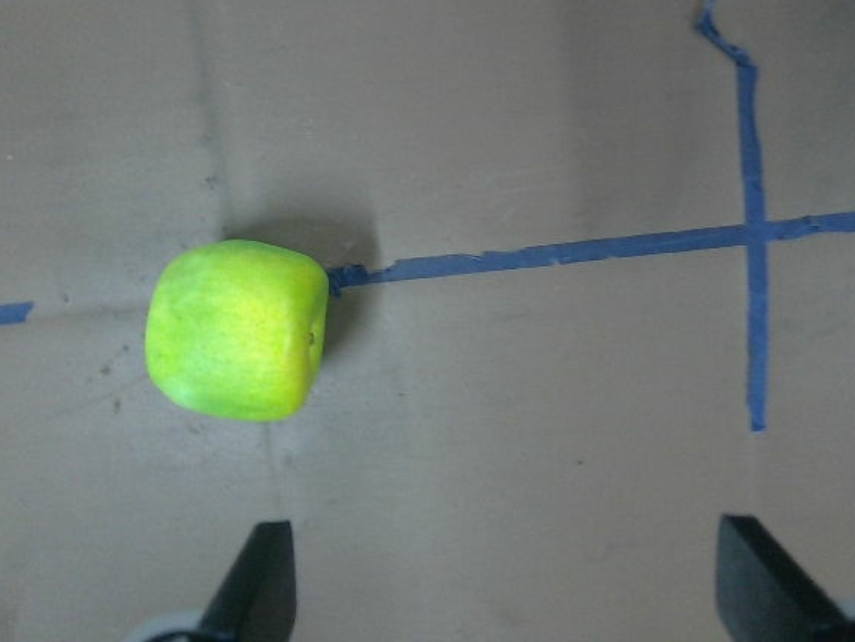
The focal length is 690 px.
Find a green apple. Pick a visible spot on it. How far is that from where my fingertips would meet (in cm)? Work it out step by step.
Where the fingertips would meet: pixel (502, 538), depth ≈ 16.0 cm
Green apple: pixel (239, 306), depth ≈ 27.2 cm
Forward = object depth - fingertip depth = 27.2 - 16.0 = 11.2 cm
Right of the fingertips ≈ -9.6 cm
Down from the fingertips ≈ -4.9 cm
Total distance = sqrt(forward^2 + right^2 + down^2) = sqrt(11.2^2 + (-9.6)^2 + (-4.9)^2) = 15.5 cm
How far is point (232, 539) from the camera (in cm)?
36.5
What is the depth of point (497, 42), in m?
0.317
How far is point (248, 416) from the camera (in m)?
0.288
